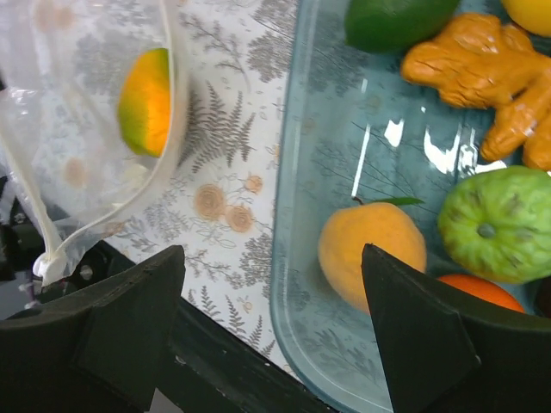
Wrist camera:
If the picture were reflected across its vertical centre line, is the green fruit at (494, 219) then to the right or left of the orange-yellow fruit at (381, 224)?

left

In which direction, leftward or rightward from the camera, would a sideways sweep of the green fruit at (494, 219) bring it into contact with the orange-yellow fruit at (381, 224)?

leftward

